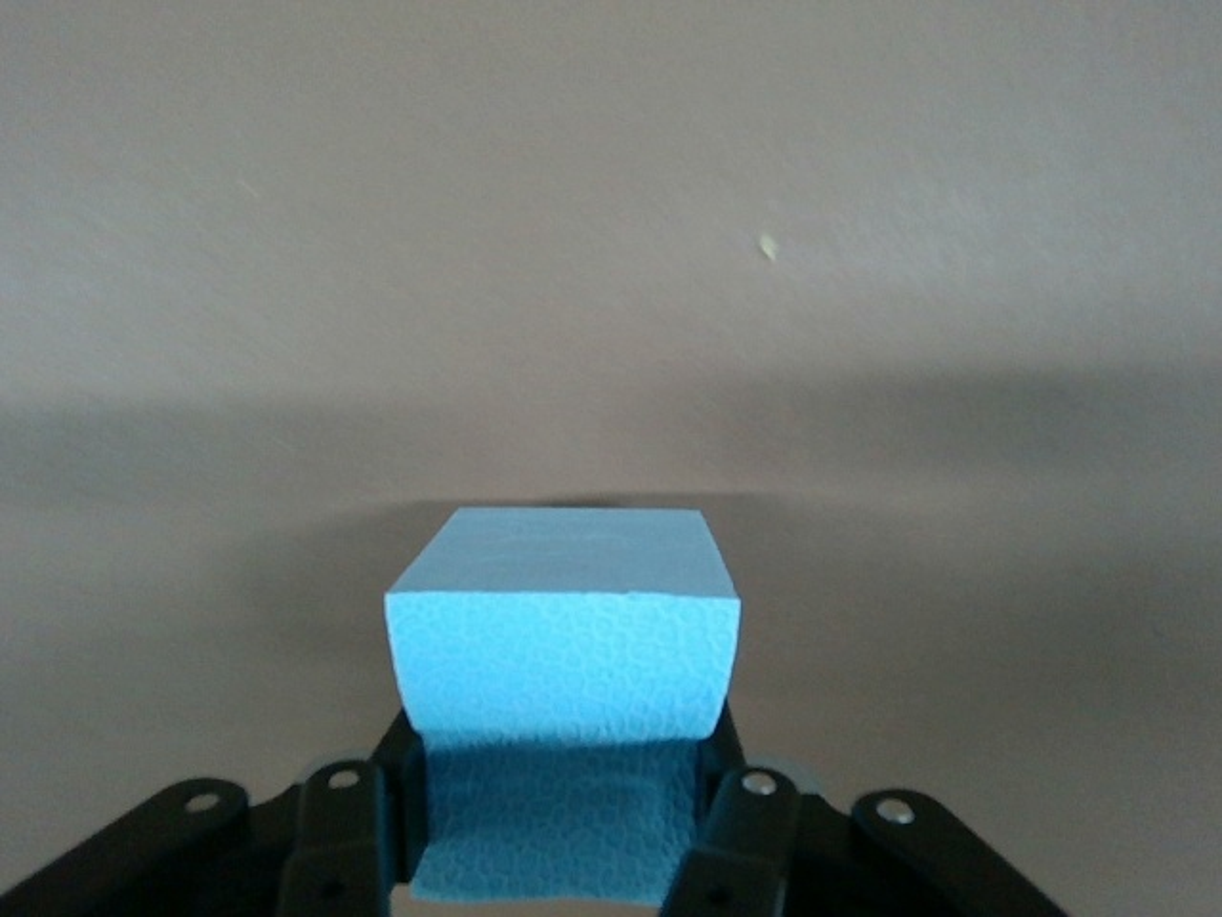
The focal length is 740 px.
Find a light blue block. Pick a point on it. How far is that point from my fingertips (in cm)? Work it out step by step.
Where the fingertips would meet: at (570, 746), depth ~ 16.4 cm
Light blue block: at (566, 639), depth ~ 12.5 cm
Forward = object depth - fingertip depth = 12.5 - 16.4 = -3.9 cm
Right of the fingertips ~ 0.2 cm
Down from the fingertips ~ -3.3 cm
Total distance = sqrt(forward**2 + right**2 + down**2) = sqrt((-3.9)**2 + 0.2**2 + (-3.3)**2) = 5.1 cm
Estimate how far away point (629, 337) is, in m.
0.211
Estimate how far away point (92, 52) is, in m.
0.191
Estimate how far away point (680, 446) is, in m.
0.217
